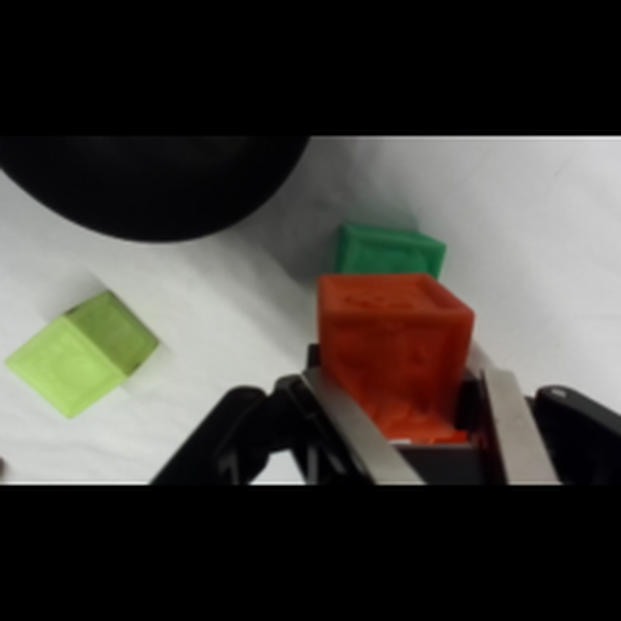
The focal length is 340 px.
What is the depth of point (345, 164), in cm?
22.2
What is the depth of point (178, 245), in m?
0.238
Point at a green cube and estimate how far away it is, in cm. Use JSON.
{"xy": [389, 253], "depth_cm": 18.6}
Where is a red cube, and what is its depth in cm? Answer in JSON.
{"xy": [392, 347], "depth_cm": 11.7}
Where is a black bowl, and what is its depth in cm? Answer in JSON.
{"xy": [153, 181], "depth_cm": 21.4}
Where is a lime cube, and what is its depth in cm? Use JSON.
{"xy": [84, 356], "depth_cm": 21.0}
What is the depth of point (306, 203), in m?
0.229
